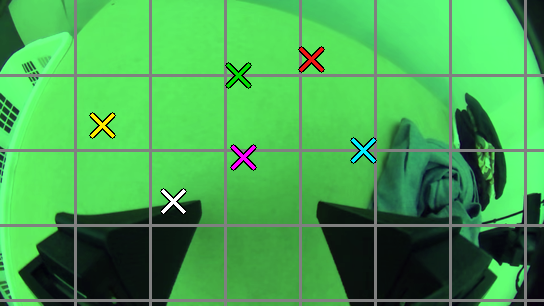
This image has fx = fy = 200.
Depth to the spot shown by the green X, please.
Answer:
0.21 m
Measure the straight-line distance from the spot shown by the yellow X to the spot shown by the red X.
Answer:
0.28 m
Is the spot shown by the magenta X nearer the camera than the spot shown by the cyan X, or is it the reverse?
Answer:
The spot shown by the magenta X
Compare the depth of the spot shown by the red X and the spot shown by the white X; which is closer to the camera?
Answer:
The spot shown by the white X
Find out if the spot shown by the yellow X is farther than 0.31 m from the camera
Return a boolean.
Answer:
False
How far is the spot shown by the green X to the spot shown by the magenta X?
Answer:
0.10 m
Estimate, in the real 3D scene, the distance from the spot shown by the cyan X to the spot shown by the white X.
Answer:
0.22 m
